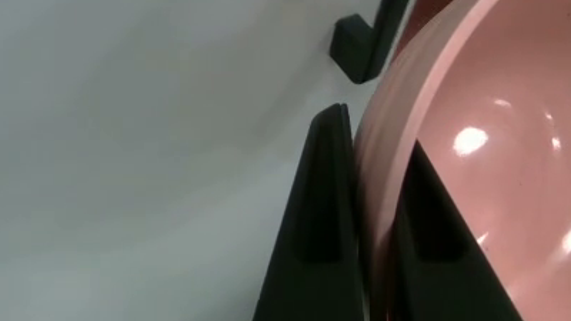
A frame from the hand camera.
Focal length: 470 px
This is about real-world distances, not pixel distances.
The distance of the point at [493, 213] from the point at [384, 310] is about 97 mm.
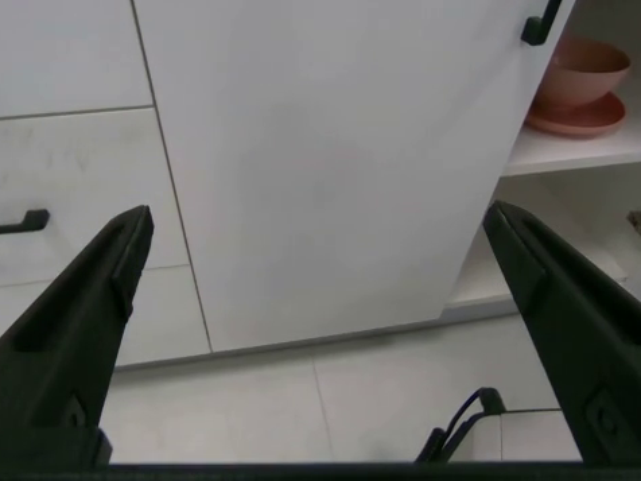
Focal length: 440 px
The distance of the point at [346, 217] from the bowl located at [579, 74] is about 358 mm.
